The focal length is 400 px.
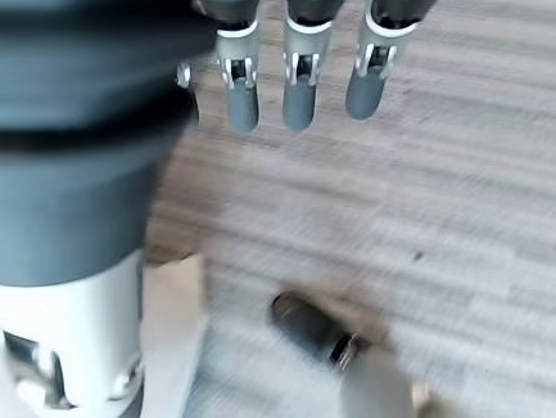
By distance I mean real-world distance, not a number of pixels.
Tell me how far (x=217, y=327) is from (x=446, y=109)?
46.6 centimetres

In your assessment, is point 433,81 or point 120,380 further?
point 433,81

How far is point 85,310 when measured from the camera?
0.065 meters

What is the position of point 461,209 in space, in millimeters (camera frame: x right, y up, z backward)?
(252, 0, -606)

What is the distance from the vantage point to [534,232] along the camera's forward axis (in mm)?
595

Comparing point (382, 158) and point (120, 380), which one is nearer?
point (120, 380)

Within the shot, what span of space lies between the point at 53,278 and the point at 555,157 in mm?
704

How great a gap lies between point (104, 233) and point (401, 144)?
0.621 meters

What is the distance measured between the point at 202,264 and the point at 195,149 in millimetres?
190

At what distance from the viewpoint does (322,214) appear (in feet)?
2.008

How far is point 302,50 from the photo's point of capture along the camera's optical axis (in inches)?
6.26

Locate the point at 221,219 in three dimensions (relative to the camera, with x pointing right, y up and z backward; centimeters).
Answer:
(-8.6, -1.6, -61.5)

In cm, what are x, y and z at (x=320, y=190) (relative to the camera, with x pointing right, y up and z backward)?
(6.3, 2.7, -62.2)

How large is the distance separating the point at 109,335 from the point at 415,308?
1.817 ft

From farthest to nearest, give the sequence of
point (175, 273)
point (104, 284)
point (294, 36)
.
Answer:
point (175, 273), point (294, 36), point (104, 284)

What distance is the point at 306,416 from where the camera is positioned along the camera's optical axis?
1.764 feet

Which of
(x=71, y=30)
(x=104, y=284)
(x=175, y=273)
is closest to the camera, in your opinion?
(x=71, y=30)

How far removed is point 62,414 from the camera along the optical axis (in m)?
0.078

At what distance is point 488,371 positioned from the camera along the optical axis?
551 mm

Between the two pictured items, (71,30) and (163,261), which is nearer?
(71,30)

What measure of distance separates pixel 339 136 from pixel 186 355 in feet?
1.281

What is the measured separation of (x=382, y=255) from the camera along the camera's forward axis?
593 mm

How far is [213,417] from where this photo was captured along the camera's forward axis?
537 millimetres
